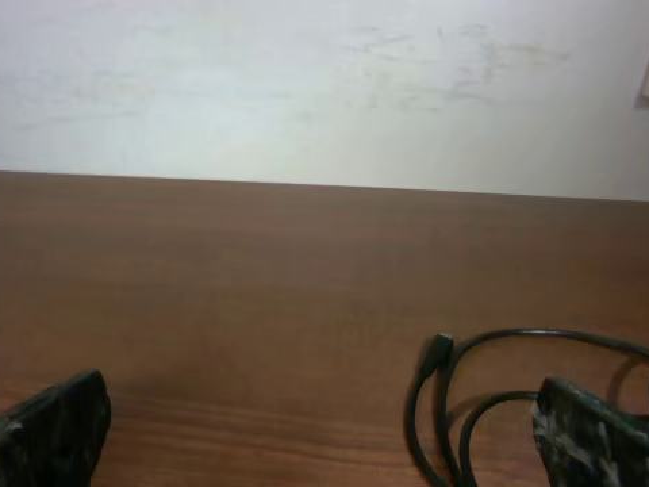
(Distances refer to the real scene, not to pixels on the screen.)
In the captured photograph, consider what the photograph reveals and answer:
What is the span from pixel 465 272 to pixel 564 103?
279 mm

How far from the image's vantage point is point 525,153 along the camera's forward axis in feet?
1.907

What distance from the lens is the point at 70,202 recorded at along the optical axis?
57.6 centimetres

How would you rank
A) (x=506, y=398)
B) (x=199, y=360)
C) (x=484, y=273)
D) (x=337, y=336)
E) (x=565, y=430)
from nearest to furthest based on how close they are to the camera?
(x=565, y=430)
(x=506, y=398)
(x=199, y=360)
(x=337, y=336)
(x=484, y=273)

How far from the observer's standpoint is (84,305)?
0.392 m

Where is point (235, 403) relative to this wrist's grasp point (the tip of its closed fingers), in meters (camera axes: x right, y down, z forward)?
(-0.061, 0.075, 0.206)

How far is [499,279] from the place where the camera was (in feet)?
1.418

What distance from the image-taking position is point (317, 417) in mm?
292

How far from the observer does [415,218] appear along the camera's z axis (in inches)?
21.43

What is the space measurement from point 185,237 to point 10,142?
0.362 meters

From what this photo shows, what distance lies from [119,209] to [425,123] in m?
0.410

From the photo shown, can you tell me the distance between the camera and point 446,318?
382 mm

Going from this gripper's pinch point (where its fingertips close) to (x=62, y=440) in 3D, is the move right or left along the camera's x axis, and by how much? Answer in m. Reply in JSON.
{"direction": "left", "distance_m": 0.047}

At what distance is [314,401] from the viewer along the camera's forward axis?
304mm

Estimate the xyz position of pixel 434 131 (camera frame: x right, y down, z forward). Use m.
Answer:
(0.146, -0.148, 0.579)

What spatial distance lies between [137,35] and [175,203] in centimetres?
21.7

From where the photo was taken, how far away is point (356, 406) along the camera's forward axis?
0.300 meters

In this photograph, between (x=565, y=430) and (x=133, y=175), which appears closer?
(x=565, y=430)

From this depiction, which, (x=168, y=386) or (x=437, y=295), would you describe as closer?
(x=168, y=386)

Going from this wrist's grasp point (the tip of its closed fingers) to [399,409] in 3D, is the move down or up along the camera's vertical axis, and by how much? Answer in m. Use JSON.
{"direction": "down", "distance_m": 0.079}

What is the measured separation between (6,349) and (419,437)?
320 millimetres

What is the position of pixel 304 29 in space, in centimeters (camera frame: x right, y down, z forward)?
(-2.4, -26.3, 53.4)

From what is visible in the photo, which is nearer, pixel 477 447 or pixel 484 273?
pixel 477 447

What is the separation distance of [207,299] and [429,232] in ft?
0.871

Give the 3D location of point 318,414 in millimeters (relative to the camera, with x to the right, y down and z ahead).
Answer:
(-4, 115, 294)

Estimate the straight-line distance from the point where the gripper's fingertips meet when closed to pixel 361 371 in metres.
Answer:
0.243

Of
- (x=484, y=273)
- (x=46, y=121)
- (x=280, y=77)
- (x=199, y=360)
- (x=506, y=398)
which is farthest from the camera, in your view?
(x=46, y=121)
